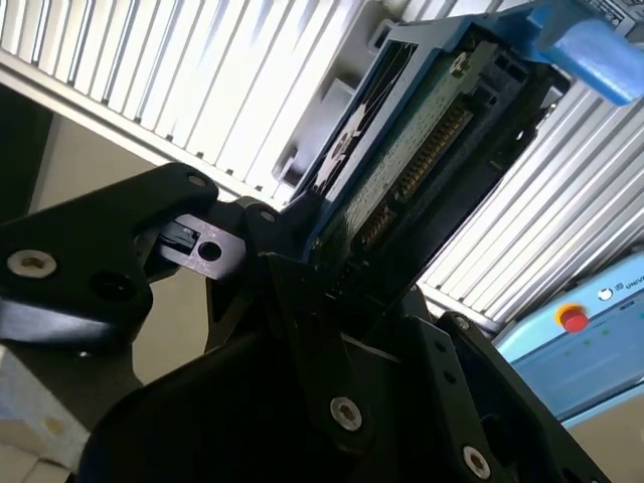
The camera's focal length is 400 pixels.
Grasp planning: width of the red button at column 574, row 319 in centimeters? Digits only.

3.0

